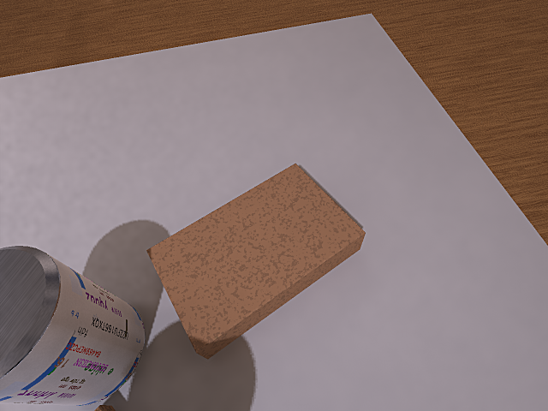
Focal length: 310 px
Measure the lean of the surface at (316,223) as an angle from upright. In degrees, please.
~90°
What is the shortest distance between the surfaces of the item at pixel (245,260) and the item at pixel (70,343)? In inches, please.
~1.2 in
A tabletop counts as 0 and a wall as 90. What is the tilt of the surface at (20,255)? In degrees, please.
~1°
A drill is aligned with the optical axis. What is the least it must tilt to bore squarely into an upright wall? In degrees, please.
~56°
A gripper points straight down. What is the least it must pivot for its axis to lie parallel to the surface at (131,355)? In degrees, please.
~0°
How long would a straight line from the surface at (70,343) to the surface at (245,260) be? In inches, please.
~4.6 in
